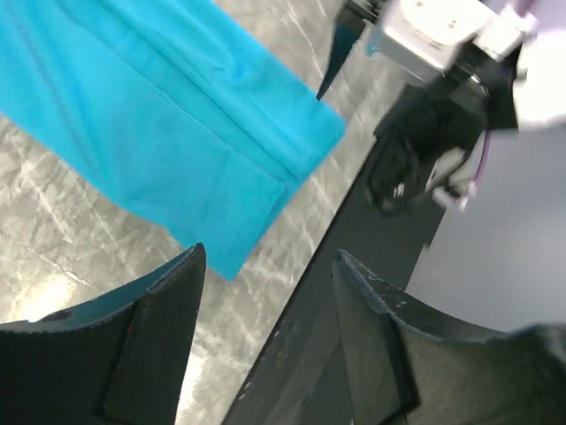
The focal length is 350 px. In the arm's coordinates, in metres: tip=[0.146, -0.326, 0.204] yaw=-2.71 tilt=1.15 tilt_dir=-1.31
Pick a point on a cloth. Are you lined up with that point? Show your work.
Cloth: at (154, 95)
Going straight down, the gripper lands at: (199, 277)
Gap right in the image ≈ -0.058 m
Gap up in the image ≈ 0.171 m
Image right, in the arm's axes = (cos(yaw), sin(yaw)) = (cos(-2.71), sin(-2.71)) = (-0.908, -0.418)
Image up, in the arm's axes = (-sin(yaw), cos(yaw)) = (0.418, -0.908)
Move = gap right × image right + gap up × image up = -0.058 × (-0.908, -0.418) + 0.171 × (0.418, -0.908) = (0.124, -0.131) m
Target = tip + move = (0.146, -0.326) + (0.124, -0.131) = (0.270, -0.457) m
Distance to move = √(0.124² + (-0.131)²) = 0.180 m
Lined up (within 0.02 m)? 0.180 ≥ 0.02, so no
